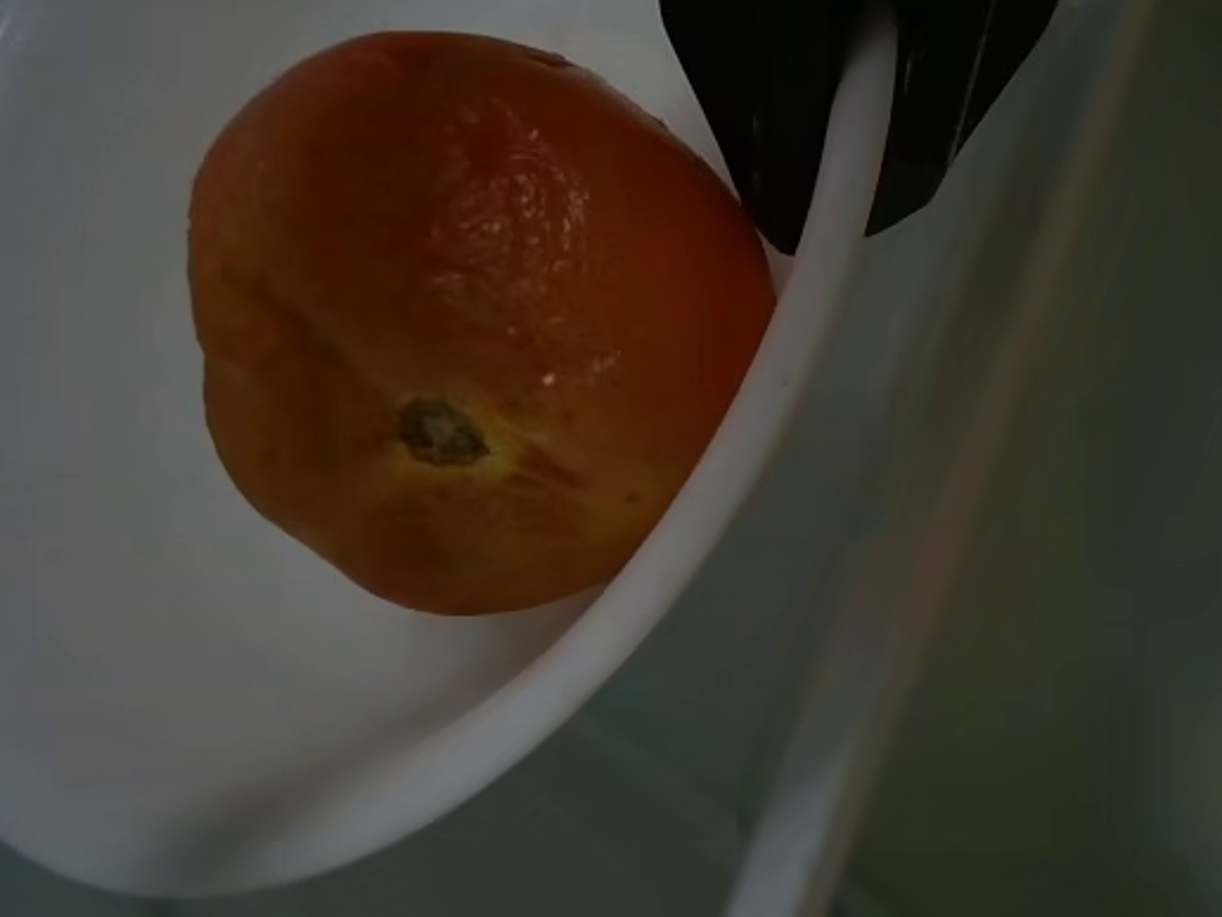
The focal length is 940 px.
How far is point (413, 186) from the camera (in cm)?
9.0
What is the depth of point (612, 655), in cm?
7.2
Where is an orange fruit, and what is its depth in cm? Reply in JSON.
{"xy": [465, 385], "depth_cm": 9.0}
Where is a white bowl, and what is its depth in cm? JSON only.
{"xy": [266, 730], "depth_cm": 11.4}
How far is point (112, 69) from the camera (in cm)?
15.6
